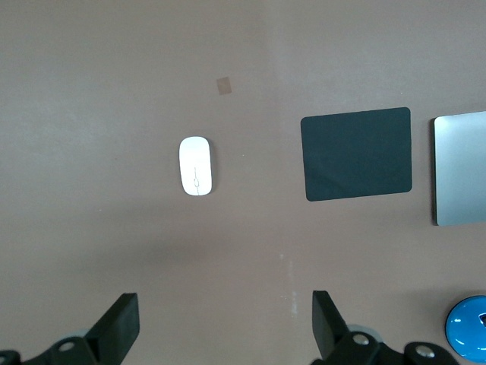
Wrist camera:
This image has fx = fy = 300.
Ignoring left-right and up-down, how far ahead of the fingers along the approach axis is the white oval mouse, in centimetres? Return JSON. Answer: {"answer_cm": 39.9}
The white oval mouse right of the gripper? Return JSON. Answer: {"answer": false}
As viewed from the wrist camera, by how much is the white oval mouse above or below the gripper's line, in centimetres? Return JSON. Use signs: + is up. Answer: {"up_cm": 8.4}
